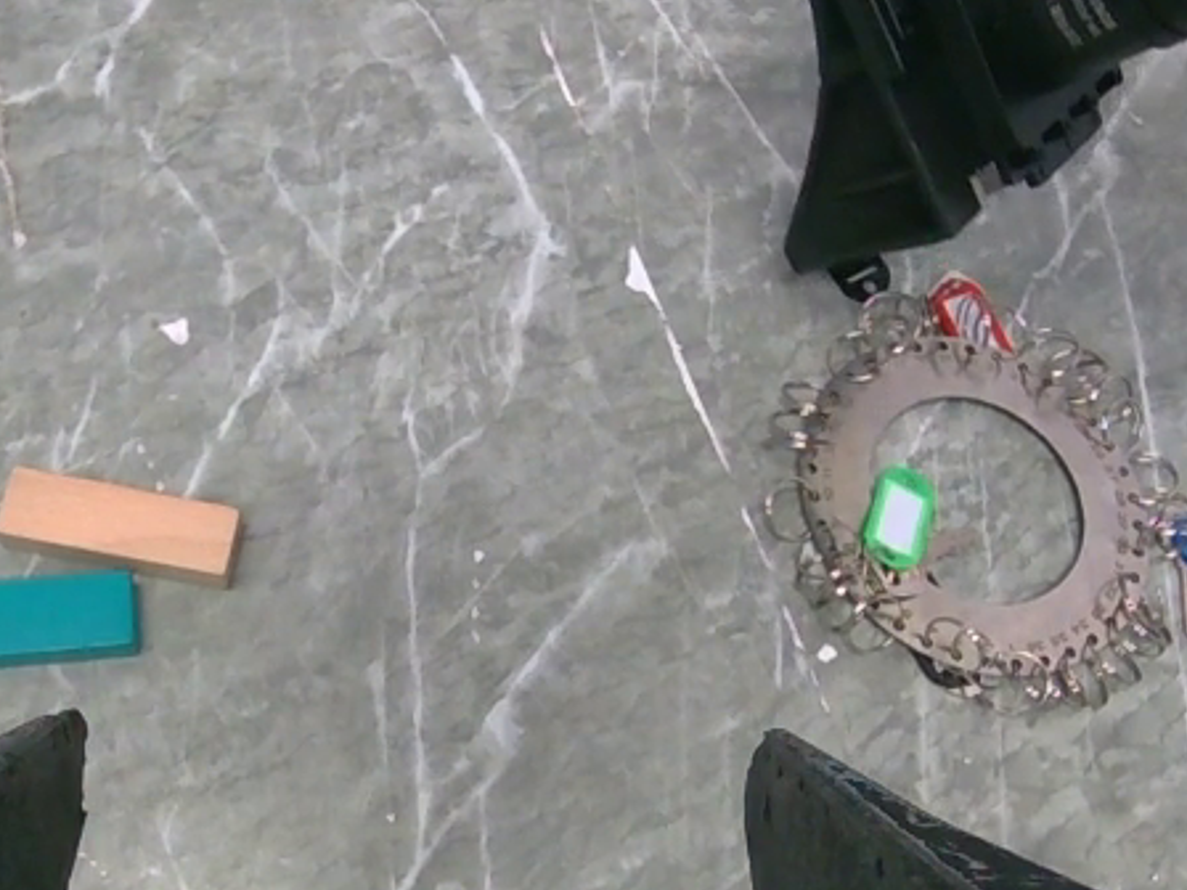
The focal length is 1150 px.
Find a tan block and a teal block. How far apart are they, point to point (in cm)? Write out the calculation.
Tan block: pixel (117, 525), depth ≈ 37.0 cm
Teal block: pixel (11, 621), depth ≈ 35.8 cm
Difference in the image plane ≈ 4.3 cm
Depth difference = 37.0 - 35.8 = 1.2 cm
Straight-line distance = sqrt(difference in the image plane^2 + depth difference^2) = sqrt(4.3^2 + 1.2^2) = 4.5 cm
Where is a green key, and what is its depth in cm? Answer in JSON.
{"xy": [902, 520], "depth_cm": 41.7}
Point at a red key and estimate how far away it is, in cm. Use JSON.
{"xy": [960, 308], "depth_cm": 45.5}
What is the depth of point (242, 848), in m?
0.356
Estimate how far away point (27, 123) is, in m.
0.432
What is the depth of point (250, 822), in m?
0.359
